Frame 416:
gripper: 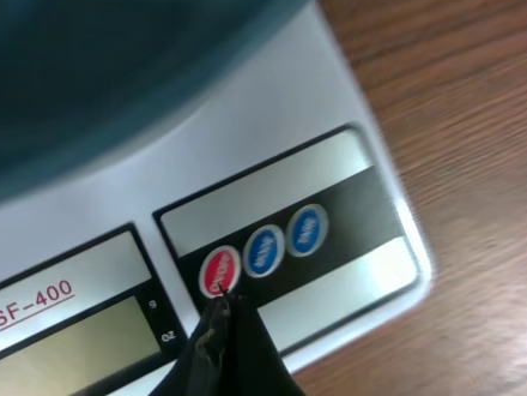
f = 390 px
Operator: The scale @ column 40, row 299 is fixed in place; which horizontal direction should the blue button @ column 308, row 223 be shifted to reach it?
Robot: left
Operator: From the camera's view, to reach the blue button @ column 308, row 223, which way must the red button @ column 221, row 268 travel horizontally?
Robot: right
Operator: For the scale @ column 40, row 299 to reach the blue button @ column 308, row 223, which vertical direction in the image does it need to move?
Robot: up
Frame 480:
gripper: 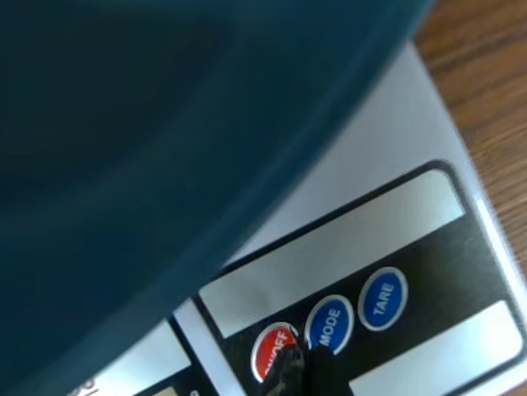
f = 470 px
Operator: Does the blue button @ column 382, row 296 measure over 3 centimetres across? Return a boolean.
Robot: false
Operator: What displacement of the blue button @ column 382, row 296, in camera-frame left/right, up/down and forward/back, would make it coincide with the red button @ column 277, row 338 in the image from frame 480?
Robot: 2.5 centimetres left, then 1.0 centimetres down, then 0.2 centimetres back
